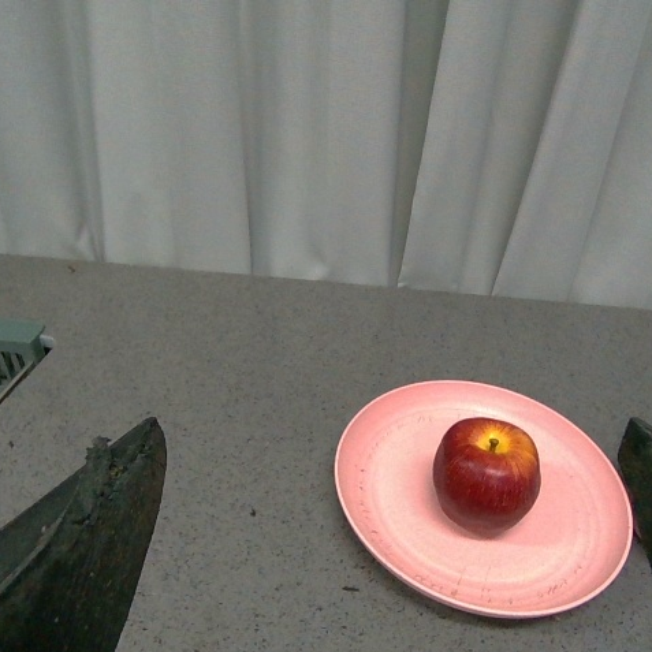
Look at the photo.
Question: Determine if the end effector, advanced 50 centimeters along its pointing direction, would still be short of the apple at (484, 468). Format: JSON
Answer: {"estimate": false}

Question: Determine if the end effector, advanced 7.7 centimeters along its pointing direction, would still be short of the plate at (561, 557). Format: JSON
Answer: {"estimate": true}

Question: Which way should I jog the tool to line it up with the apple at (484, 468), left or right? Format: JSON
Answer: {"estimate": "right"}

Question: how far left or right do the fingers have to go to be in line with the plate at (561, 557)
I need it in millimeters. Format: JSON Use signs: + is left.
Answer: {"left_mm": -156}

